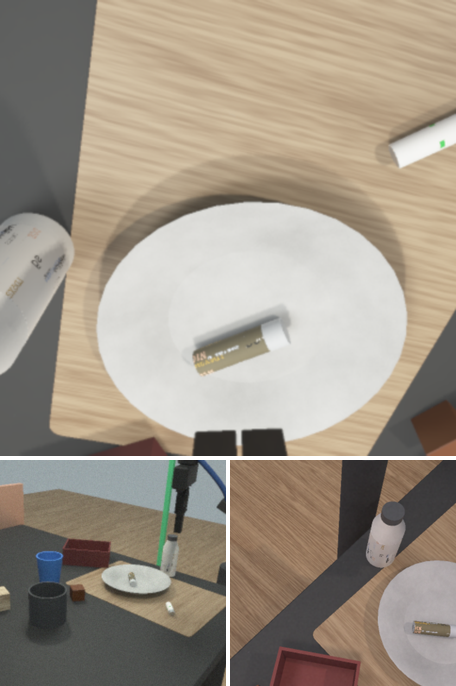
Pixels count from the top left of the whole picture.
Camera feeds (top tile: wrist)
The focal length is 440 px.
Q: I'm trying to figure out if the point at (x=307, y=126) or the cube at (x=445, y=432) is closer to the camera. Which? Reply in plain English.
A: Comparing the point at (x=307, y=126) with the cube at (x=445, y=432), the nearer to the camera is the point at (x=307, y=126).
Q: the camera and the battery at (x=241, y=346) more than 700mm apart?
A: No
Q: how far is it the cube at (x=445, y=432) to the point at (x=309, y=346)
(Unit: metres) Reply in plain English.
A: The estimated distance from the point at (x=309, y=346) to the cube at (x=445, y=432) is 0.125m.
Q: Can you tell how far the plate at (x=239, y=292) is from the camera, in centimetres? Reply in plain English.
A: Looking through the camera, the plate at (x=239, y=292) is about 29.1cm away.
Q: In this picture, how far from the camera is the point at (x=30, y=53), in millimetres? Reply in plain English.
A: Measured from the camera, the point at (x=30, y=53) is 229mm away.
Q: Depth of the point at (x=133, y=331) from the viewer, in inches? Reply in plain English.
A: The range from the camera to the point at (x=133, y=331) is 11.5in.
